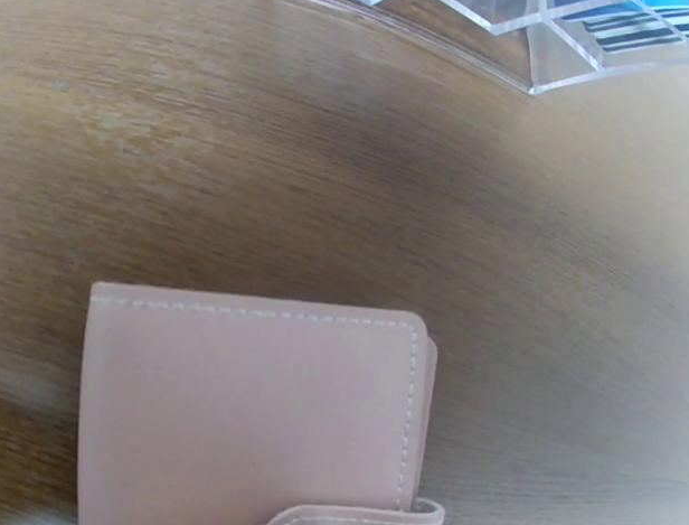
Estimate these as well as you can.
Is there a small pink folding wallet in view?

yes

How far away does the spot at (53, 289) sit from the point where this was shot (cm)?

8.9 cm

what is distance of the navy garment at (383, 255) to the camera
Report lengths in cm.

There isn't a navy garment in this view.

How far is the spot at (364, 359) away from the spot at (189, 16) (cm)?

9.6 cm

